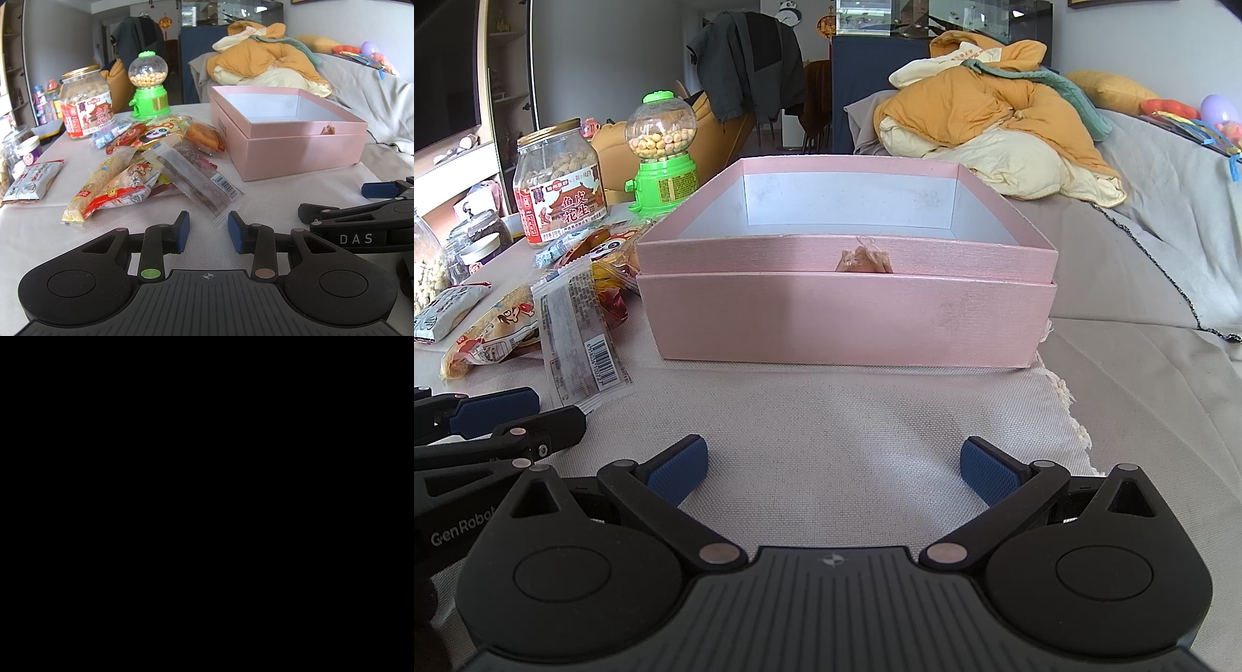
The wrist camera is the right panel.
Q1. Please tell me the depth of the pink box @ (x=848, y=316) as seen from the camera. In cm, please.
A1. Approx. 17 centimeters.

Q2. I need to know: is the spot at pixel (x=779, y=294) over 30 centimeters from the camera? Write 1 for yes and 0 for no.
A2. 0

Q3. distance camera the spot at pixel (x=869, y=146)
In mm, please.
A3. Approx. 1211 millimeters.

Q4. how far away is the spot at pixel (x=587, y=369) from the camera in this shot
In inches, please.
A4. Approx. 7 inches.

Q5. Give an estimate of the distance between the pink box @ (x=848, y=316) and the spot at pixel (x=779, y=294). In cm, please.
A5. Approx. 3 centimeters.

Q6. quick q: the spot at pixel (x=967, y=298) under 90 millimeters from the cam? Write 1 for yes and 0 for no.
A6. 0

